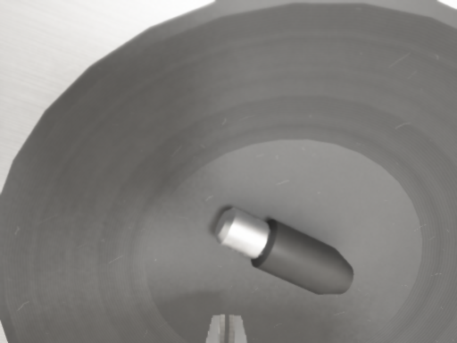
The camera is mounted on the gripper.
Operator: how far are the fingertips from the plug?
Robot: about 2.7 cm
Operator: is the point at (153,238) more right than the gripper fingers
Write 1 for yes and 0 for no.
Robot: 0
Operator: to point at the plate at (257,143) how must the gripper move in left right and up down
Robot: right by 0.9 cm / up by 5.0 cm
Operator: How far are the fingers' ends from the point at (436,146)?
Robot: about 7.6 cm
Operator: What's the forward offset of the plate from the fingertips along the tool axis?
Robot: about 1.2 cm
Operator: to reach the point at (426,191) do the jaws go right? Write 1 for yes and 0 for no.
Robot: 1
